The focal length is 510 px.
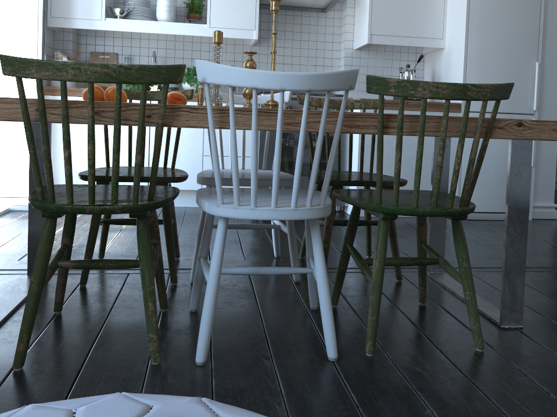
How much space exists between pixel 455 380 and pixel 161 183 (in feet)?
4.22

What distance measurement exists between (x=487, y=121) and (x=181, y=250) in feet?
5.58

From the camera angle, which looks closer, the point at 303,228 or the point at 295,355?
the point at 295,355

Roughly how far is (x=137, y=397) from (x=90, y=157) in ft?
2.76

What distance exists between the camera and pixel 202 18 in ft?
13.7

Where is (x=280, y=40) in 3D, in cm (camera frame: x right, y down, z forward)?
(1, -146, 430)

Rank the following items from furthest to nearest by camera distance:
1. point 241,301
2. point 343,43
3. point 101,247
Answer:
point 343,43, point 101,247, point 241,301

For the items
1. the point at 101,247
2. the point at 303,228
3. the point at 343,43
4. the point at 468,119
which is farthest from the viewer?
the point at 343,43

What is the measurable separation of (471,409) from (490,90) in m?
0.85

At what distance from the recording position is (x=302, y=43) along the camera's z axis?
432cm

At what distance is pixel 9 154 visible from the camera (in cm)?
1176

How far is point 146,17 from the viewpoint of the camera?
386 centimetres

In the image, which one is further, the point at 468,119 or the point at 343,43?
the point at 343,43

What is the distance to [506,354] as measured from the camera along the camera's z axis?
5.32ft

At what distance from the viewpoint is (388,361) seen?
60.9 inches

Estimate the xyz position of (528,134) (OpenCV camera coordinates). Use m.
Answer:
(0.77, -0.23, 1.56)

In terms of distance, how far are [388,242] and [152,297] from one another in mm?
1881

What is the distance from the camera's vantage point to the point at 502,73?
3.72 m

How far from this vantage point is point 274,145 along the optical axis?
149 inches

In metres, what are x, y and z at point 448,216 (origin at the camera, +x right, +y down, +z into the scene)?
(0.51, 0.02, 1.53)

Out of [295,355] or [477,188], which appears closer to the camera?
[295,355]

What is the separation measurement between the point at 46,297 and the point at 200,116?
3.34 ft

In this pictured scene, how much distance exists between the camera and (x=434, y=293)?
217 cm
